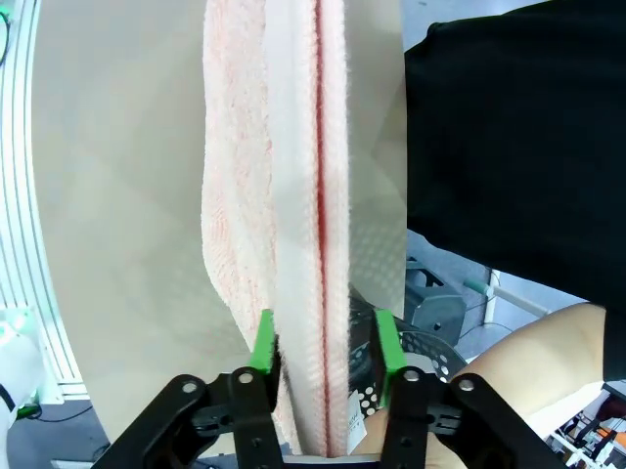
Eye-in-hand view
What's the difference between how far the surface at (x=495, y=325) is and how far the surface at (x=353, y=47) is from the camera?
59.2 inches

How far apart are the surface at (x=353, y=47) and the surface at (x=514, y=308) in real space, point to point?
82.9 inches

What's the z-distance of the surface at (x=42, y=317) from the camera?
22.1 inches

